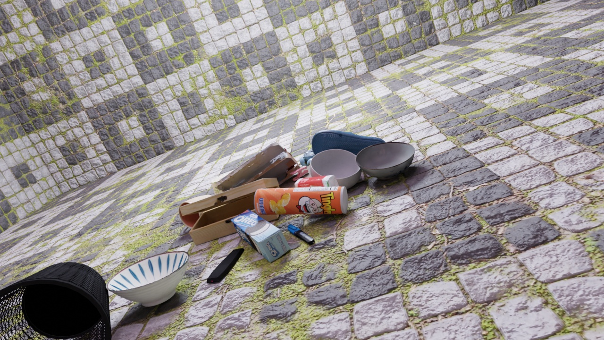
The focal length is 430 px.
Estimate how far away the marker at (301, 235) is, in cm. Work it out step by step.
Opposite edges: (287, 226), (314, 242)
True size across the line of sight: about 7.0 cm
Size in pixels = sqrt((314 - 287)^2 + (242 - 226)^2) = 31 px
Depth = focal length * true size / size in pixels = 430 * 7.0 / 31 = 97.1 cm
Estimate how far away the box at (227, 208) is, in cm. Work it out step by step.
Opposite edges: (181, 216), (278, 184)
True size across the line of sight: about 27.9 cm
Size in pixels = sqrt((278 - 181)^2 + (216 - 184)^2) = 102 px
Depth = focal length * true size / size in pixels = 430 * 27.9 / 102 = 117.6 cm
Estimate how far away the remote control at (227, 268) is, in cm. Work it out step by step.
Opposite edges: (242, 248), (210, 283)
True size across the line of sight: about 10.6 cm
Size in pixels = sqrt((242 - 210)^2 + (283 - 248)^2) = 47 px
Depth = focal length * true size / size in pixels = 430 * 10.6 / 47 = 97.0 cm
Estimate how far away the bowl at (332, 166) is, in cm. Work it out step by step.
Opposite edges: (311, 159), (361, 176)
True size across the line of sight: about 13.8 cm
Size in pixels = sqrt((361 - 311)^2 + (176 - 159)^2) = 53 px
Depth = focal length * true size / size in pixels = 430 * 13.8 / 53 = 112.0 cm
